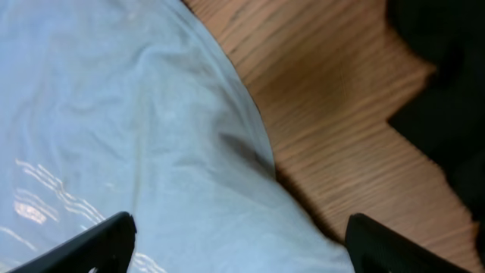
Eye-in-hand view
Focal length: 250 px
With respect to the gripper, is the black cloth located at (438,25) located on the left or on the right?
My answer: right.

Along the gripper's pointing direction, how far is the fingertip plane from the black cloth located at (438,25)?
I'd say 11.9 centimetres.

